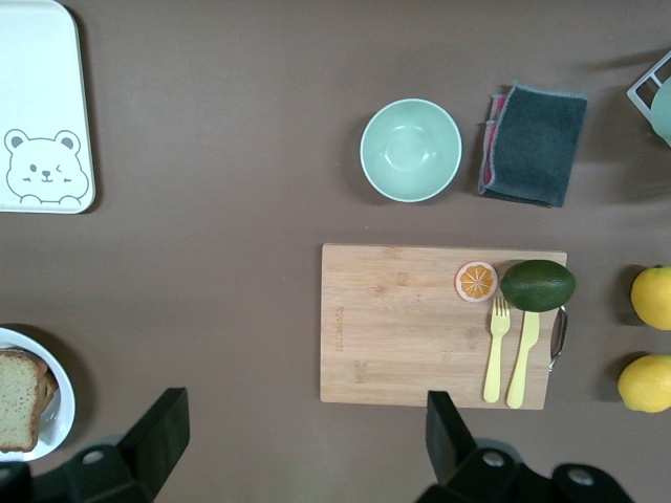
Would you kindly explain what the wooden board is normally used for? It is normally used as a surface for cutting and preparing food.
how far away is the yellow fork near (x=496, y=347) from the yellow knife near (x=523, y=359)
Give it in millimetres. approximately 44 mm
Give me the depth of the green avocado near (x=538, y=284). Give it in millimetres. approximately 490 mm
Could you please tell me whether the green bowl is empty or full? It is empty.
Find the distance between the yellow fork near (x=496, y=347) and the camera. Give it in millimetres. approximately 567 mm
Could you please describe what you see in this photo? The photo looks down on a plain brownish-grey surface set with kitchen items and food, with black gripper fingers reaching in from the bottom edge. A wooden board holds several items, including cutlery and fruit, and a bowl and a cloth lie above it. A white tray with a bear drawing and a plate of bread are on the left, while two yellow lemons and part of a white rack are on the right.
